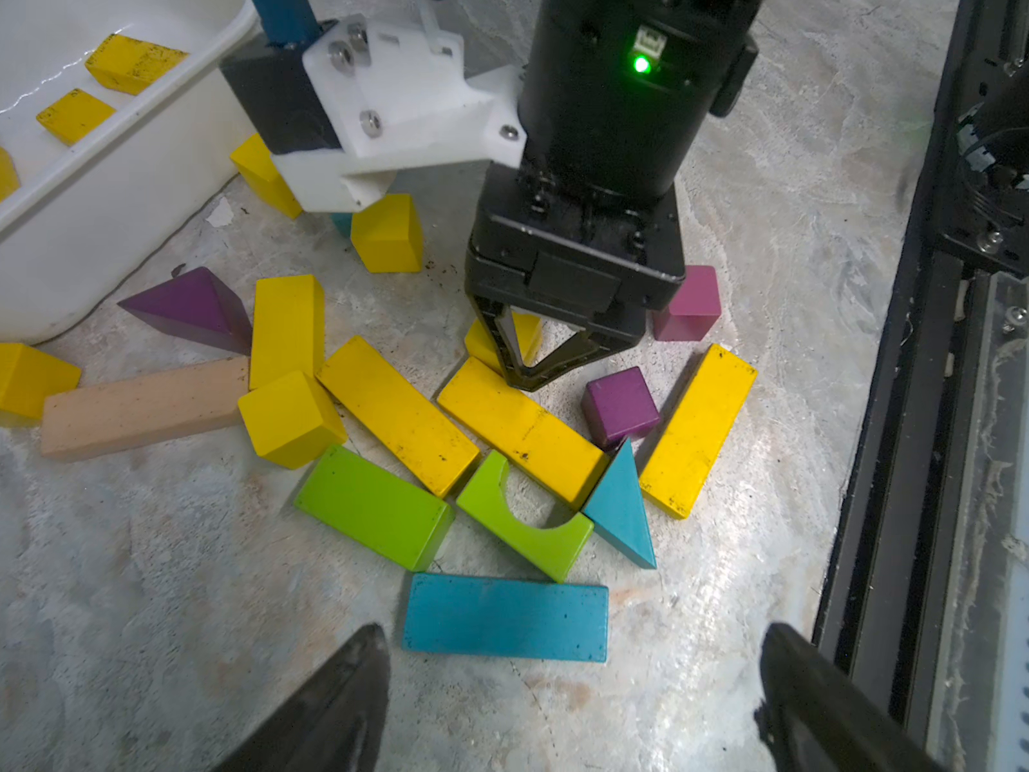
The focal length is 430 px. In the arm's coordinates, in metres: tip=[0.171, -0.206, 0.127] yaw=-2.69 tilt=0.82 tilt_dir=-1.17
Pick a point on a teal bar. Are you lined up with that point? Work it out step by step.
Teal bar: at (506, 615)
Where the gripper would land if it went straight down: (561, 601)
Gap right in the picture ≈ -0.025 m
Gap up in the picture ≈ -0.006 m
Picture right, in the arm's axes = (cos(yaw), sin(yaw)) = (cos(-2.69), sin(-2.69)) = (-0.900, -0.436)
Picture up, in the arm's axes = (-sin(yaw), cos(yaw)) = (0.436, -0.900)
Move = gap right · picture right + gap up · picture up = -0.025 · (-0.900, -0.436) + (-0.006) · (0.436, -0.900) = (0.020, 0.016) m
Goal = tip + move = (0.171, -0.206) + (0.020, 0.016) = (0.191, -0.190) m
Distance to move = √(0.020² + 0.016²) = 0.026 m
Lined up (within 0.02 m)? 0.026 ≥ 0.02, so no
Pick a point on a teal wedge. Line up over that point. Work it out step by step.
Teal wedge: at (622, 512)
Where the gripper would land if it went straight down: (561, 601)
Gap right in the picture ≈ 0.027 m
Gap up in the picture ≈ 0.035 m
Picture right, in the arm's axes = (cos(yaw), sin(yaw)) = (cos(-2.69), sin(-2.69)) = (-0.900, -0.436)
Picture up, in the arm's axes = (-sin(yaw), cos(yaw)) = (0.436, -0.900)
Move = gap right · picture right + gap up · picture up = 0.027 · (-0.900, -0.436) + 0.035 · (0.436, -0.900) = (-0.009, -0.043) m
Goal = tip + move = (0.171, -0.206) + (-0.009, -0.043) = (0.162, -0.249) m
Distance to move = √((-0.009)² + (-0.043)²) = 0.044 m
Lined up before moving (within 0.02 m)? 0.044 ≥ 0.02, so no
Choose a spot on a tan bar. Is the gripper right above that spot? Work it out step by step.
Tan bar: at (142, 406)
Where the gripper would land if it went straight down: (561, 601)
Gap right in the picture ≈ -0.203 m
Gap up in the picture ≈ 0.082 m
Picture right, in the arm's axes = (cos(yaw), sin(yaw)) = (cos(-2.69), sin(-2.69)) = (-0.900, -0.436)
Picture up, in the arm's axes = (-sin(yaw), cos(yaw)) = (0.436, -0.900)
Move = gap right · picture right + gap up · picture up = -0.203 · (-0.900, -0.436) + 0.082 · (0.436, -0.900) = (0.218, 0.015) m
Goal = tip + move = (0.171, -0.206) + (0.218, 0.015) = (0.389, -0.191) m
Distance to move = √(0.218² + 0.015²) = 0.219 m
Lined up (within 0.02 m)? 0.219 ≥ 0.02, so no
